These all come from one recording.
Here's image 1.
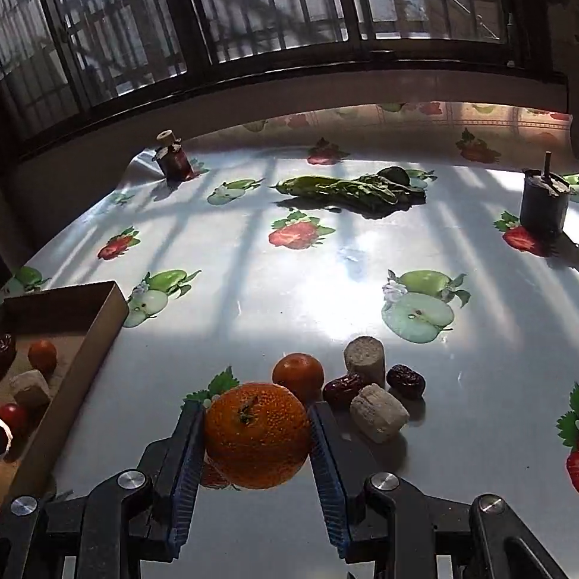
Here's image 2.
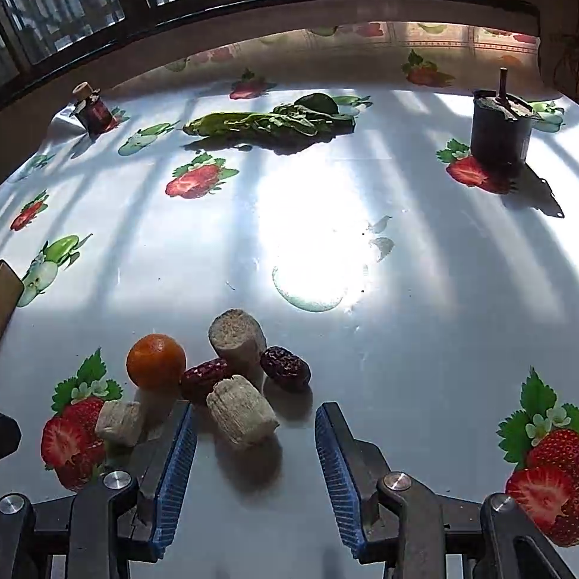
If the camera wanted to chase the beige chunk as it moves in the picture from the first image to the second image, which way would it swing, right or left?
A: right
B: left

B: left

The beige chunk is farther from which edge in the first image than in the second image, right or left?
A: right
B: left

B: left

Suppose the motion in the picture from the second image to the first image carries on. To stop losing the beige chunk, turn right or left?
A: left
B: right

B: right

